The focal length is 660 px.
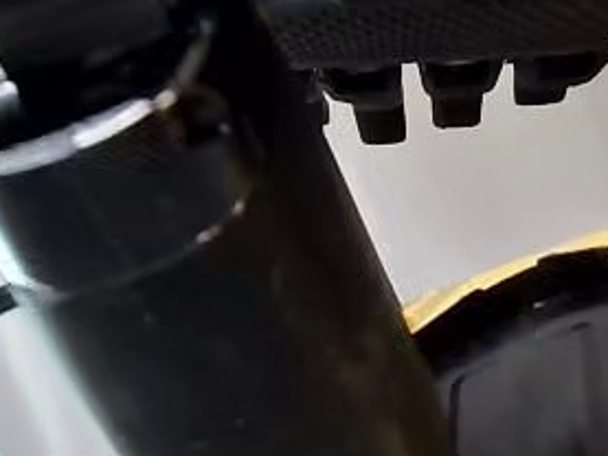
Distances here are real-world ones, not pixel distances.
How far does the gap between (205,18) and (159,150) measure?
0.01 meters

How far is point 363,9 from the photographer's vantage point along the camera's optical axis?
0.07 m

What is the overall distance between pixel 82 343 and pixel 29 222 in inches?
0.45

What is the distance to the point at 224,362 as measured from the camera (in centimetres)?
6.1

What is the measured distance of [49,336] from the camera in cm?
6.3

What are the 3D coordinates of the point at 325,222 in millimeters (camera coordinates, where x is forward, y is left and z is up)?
(64, -2, 1)

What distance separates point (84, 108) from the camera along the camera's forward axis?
57 mm

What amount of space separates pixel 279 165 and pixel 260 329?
15mm

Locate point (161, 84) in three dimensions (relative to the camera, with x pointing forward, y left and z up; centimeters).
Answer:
(5.4, 1.1, 1.1)

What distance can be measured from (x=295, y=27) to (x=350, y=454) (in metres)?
0.04

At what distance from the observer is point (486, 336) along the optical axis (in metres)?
0.34

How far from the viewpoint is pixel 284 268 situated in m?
0.06

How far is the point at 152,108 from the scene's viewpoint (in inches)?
2.11

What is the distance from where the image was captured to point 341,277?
0.07m

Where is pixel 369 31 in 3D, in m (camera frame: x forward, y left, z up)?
(0.071, -0.007, 0.020)

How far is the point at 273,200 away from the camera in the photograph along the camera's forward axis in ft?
0.20
